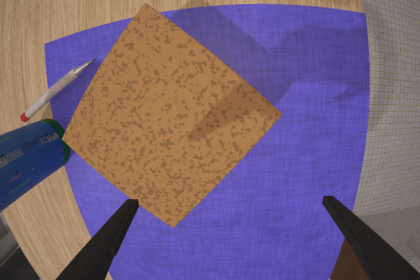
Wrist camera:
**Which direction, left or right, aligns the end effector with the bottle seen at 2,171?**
left

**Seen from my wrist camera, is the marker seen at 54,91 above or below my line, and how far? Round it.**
0.05 m up in the wrist view.

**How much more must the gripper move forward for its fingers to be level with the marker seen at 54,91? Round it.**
About 0.11 m, forward only.

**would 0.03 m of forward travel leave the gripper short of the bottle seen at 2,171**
nope

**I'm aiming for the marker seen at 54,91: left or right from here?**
Hmm, left.

